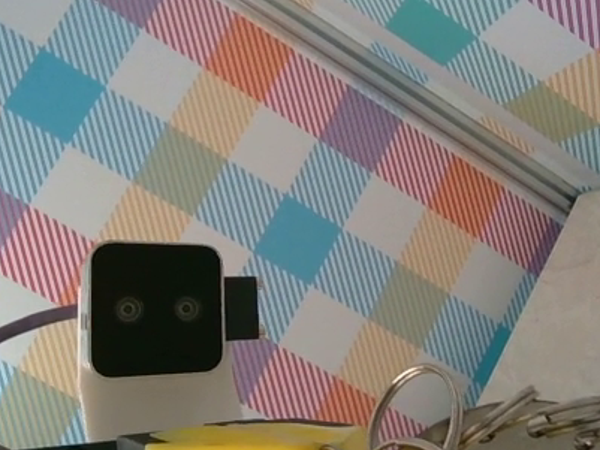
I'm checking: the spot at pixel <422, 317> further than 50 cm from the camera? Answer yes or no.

yes

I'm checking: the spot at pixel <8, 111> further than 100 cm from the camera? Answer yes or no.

no

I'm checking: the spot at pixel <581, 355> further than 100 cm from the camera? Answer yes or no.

no

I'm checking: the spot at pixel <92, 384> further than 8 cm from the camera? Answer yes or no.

yes

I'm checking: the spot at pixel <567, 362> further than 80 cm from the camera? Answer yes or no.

no

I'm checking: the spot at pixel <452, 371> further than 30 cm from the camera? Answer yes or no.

yes

